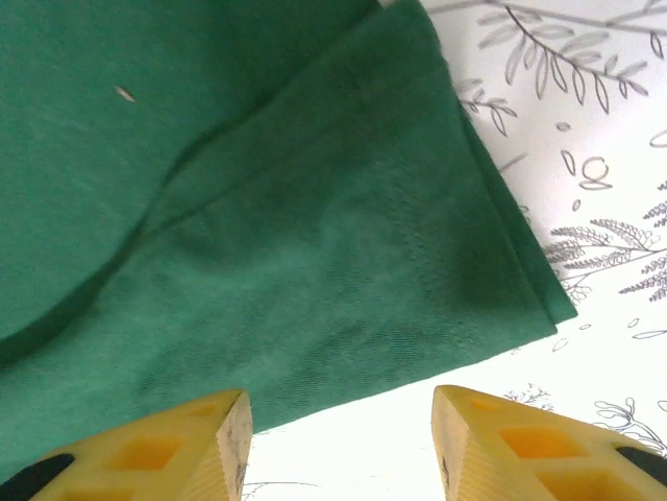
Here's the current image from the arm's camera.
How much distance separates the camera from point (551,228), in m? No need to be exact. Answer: about 0.11 m
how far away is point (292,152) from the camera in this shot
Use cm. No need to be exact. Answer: about 11 cm
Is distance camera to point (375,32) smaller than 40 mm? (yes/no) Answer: no
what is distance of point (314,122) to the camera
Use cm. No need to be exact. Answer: about 11 cm
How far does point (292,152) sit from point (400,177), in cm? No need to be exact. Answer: about 3 cm
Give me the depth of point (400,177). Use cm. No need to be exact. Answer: about 11 cm
